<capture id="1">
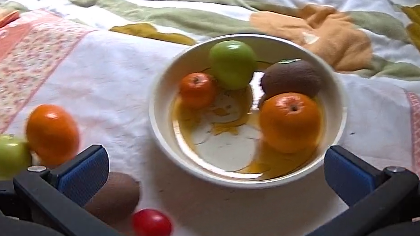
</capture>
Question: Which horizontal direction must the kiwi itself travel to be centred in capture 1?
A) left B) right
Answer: A)

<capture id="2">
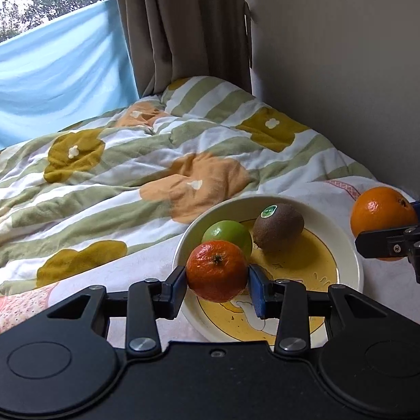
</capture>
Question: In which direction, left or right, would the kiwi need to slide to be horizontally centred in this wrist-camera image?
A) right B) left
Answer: B)

